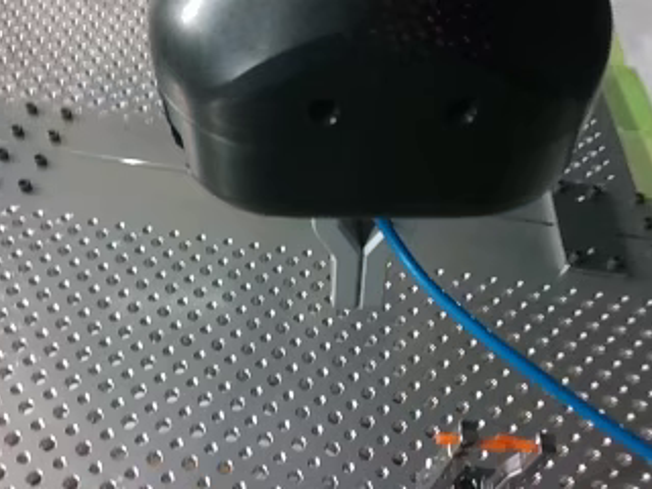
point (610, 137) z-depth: 61 cm
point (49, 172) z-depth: 48 cm
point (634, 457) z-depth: 38 cm
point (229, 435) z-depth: 37 cm
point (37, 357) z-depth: 38 cm
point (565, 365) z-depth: 42 cm
